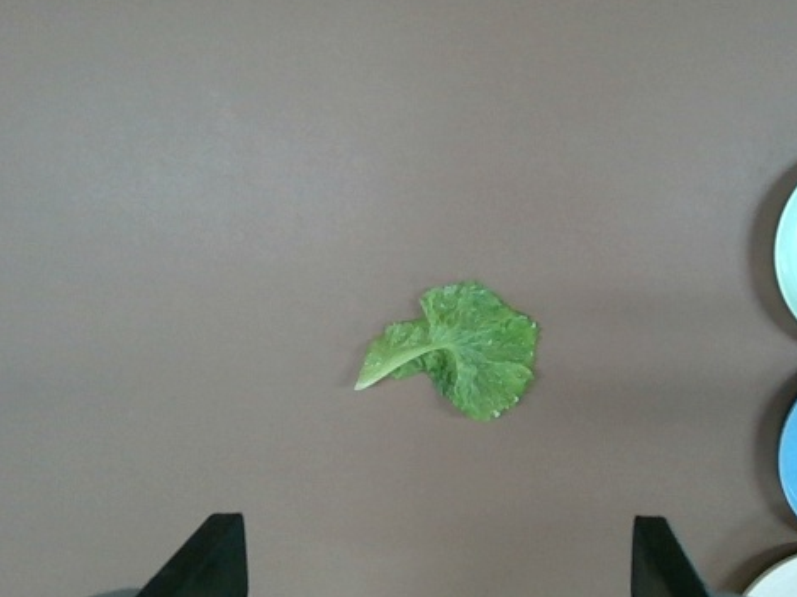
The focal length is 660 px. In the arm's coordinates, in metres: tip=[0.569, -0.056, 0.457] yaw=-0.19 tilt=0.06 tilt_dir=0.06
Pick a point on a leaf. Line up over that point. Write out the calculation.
Leaf: pixel (472, 341)
Where the gripper would land: (443, 338)
Offset right in the image: about 0.026 m
Offset up in the image: about -0.004 m
Image right, in the arm's axes = (cos(yaw), sin(yaw)) = (cos(-0.19), sin(-0.19)) = (0.982, -0.189)
Image up, in the arm's axes = (-sin(yaw), cos(yaw)) = (0.189, 0.982)
Move = offset right * image right + offset up * image up = 0.026 * (0.982, -0.189) + (-0.004) * (0.189, 0.982) = (0.025, -0.009) m
Goal = tip + move = (0.569, -0.056) + (0.025, -0.009) = (0.594, -0.065) m
Length of the move = sqrt(0.025^2 + (-0.009)^2) = 0.027 m
Already lined up (within 0.02 m)? 0.027 >= 0.02, so no
